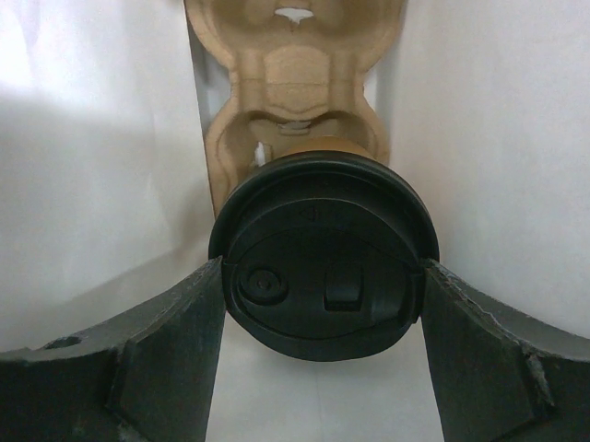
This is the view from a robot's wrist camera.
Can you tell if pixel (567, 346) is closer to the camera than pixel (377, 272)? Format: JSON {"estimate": true}
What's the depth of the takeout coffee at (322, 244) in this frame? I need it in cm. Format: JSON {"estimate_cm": 13.4}
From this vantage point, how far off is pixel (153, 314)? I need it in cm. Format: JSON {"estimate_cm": 9.5}
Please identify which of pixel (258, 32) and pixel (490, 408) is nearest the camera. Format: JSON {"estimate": "pixel (490, 408)"}
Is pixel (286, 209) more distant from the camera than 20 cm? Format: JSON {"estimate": false}
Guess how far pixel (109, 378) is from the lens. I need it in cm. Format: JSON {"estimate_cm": 6.8}
